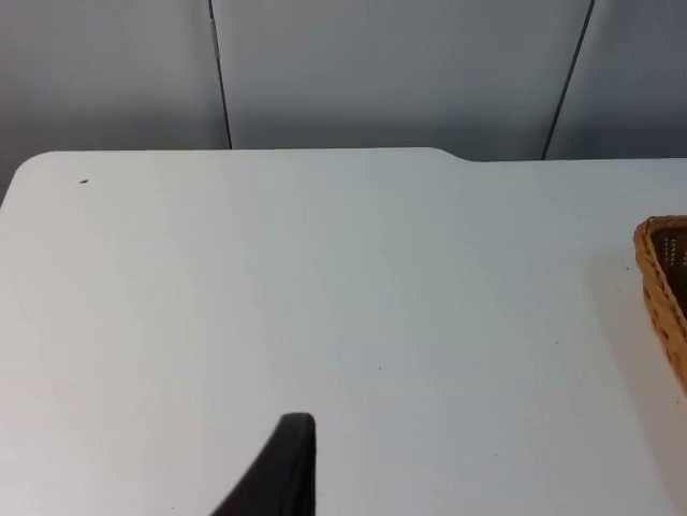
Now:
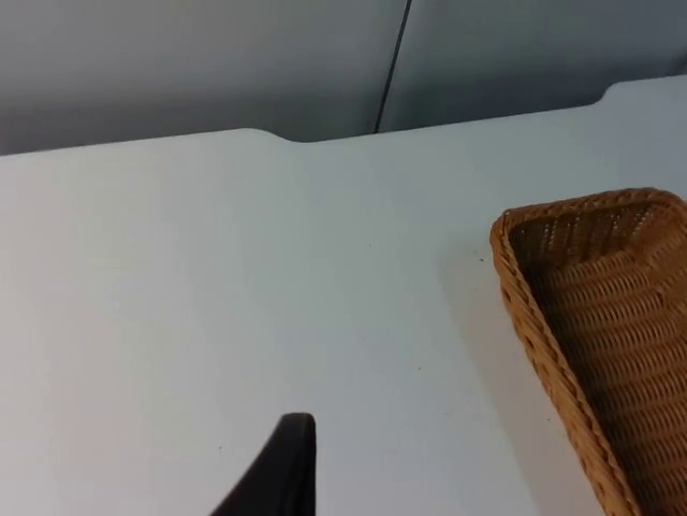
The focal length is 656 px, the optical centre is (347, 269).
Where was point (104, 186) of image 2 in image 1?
[311, 178]
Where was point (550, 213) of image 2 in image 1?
out of view
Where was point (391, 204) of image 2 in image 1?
[546, 215]
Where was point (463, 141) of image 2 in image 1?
[622, 173]
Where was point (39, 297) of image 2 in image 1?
[255, 246]
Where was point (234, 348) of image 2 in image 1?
[396, 303]
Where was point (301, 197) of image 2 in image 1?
[466, 201]
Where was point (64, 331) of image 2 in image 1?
[270, 272]
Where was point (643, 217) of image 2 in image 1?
out of view
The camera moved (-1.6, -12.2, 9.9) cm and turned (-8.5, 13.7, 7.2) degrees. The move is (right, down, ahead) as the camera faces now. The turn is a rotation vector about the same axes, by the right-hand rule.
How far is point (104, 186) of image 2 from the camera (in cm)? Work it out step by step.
In image 1: (311, 178)
Lens distortion: small
Without the rotation = (311, 178) rotated by (8.5, -13.7, -7.2) degrees = (126, 85)
Parallax in y = 85 - 186 = -101 px
Pixels from centre = 85 - 269 = -184 px
Depth = (focal length * move down - pixels from centre * move ahead) / parallax = (656 * (-12.2) - (-184) * 9.9) / (-101) = (-8003.2 - (-1821.6)) / (-101) = -6181.6 / (-101) = 61.2 cm
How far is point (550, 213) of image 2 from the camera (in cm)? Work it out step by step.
In image 1: out of view, so can't triangulate
Estimated depth: about 56.8 cm
